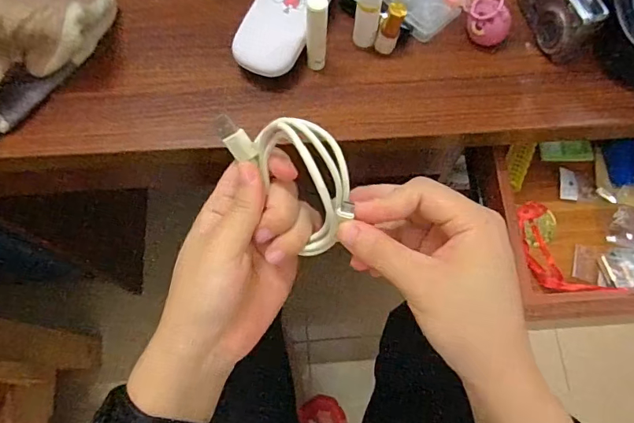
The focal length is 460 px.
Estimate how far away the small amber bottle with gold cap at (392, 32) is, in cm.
43.1
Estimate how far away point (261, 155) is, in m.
0.239
